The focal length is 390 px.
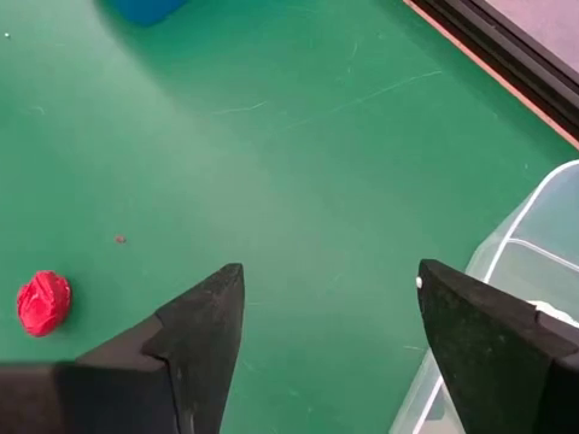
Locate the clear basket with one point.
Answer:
(577,241)

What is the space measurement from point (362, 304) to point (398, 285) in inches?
0.91

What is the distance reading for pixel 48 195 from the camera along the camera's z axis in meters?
0.258

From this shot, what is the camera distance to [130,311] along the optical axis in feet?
0.749

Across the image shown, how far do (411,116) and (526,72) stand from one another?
7.6 cm

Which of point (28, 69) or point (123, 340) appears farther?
point (28, 69)

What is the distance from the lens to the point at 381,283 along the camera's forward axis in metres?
0.221

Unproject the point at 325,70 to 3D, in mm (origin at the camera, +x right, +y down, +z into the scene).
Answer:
(25, -102, 271)

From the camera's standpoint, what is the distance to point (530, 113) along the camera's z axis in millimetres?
248

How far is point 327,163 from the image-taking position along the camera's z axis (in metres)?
0.248

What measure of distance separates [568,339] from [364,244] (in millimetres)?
166

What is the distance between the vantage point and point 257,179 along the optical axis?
24.9 centimetres

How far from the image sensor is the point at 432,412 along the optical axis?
7.81 inches

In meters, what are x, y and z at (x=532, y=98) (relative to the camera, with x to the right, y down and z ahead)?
(0.155, -0.076, 0.249)

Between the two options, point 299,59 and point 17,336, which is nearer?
point 17,336

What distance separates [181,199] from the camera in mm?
249

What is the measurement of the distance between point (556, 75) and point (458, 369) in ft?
0.777

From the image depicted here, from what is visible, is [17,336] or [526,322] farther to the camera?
[17,336]
